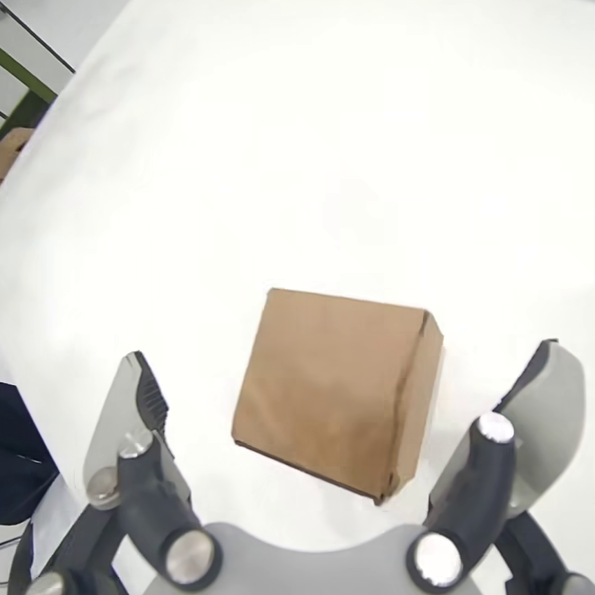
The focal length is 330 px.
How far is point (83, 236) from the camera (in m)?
0.378
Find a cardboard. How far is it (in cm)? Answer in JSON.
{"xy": [335, 397], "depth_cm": 14.1}
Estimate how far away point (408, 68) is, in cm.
26.2
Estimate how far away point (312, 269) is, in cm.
25.9
